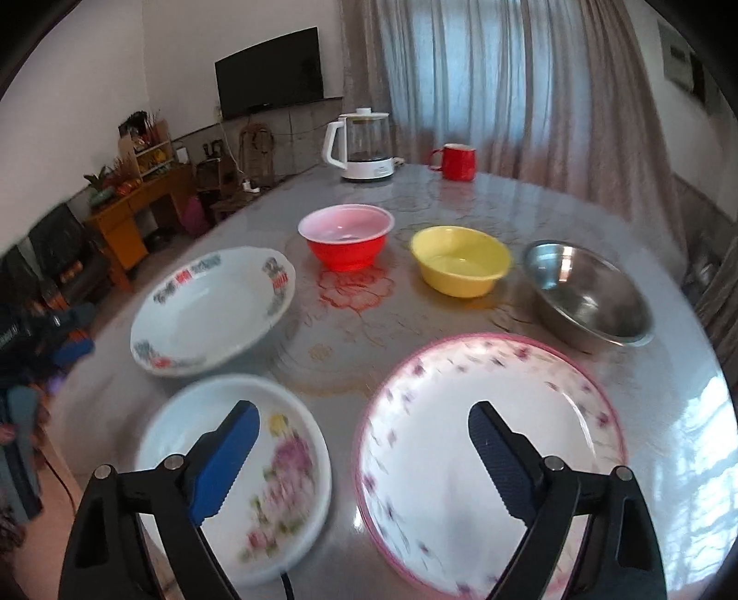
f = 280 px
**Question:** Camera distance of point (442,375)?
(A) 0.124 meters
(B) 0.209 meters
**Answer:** B

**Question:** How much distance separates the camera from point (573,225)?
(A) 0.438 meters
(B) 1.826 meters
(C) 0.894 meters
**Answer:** A

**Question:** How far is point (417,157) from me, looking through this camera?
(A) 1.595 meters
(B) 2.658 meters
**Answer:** A

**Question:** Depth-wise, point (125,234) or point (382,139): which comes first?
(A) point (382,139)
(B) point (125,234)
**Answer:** A

